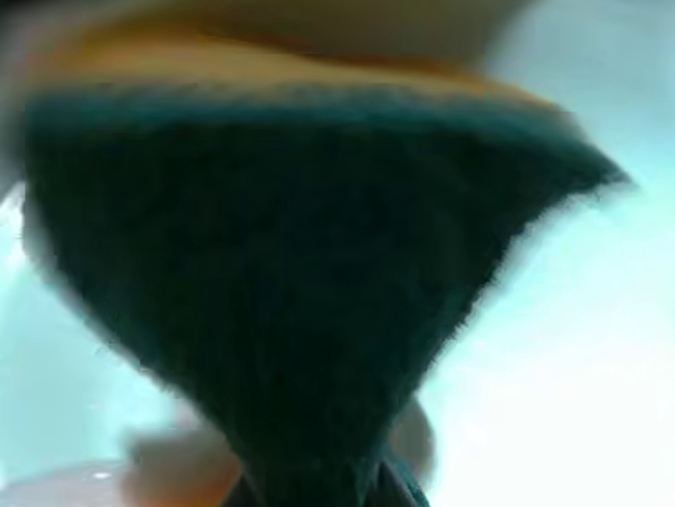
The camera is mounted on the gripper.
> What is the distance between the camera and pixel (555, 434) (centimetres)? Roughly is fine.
13 centimetres
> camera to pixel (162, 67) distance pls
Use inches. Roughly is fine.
3 inches
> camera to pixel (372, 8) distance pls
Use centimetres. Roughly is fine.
8 centimetres
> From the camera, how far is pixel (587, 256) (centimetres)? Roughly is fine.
11 centimetres
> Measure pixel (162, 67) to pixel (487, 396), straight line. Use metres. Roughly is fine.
0.09 metres
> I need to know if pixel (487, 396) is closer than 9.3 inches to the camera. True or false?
true
